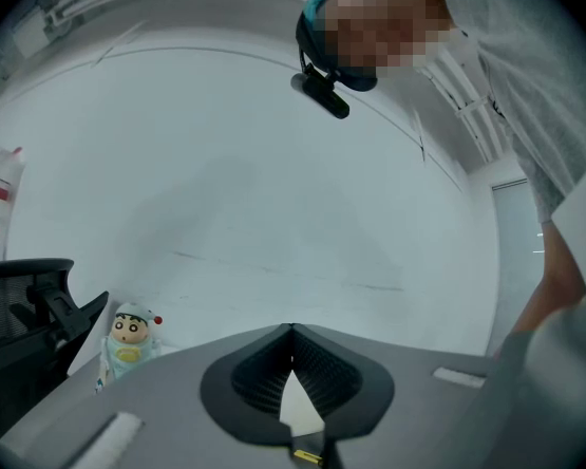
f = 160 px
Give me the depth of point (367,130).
77.6 cm
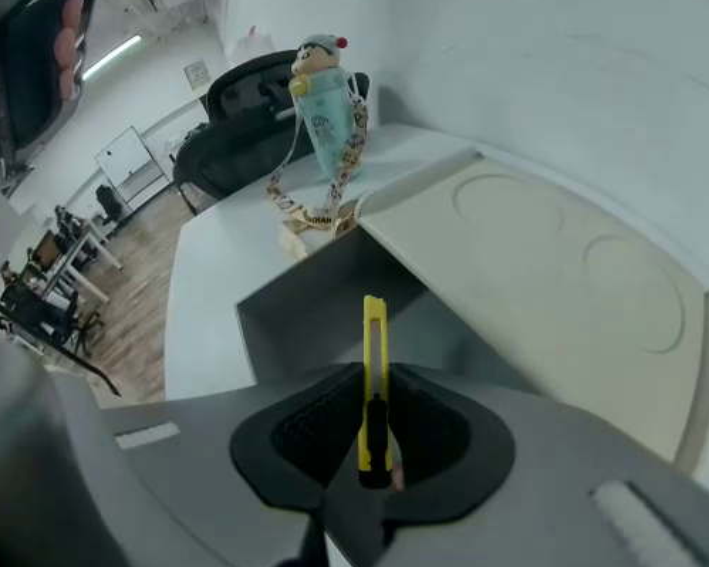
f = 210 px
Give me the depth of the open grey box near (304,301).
17.6 cm
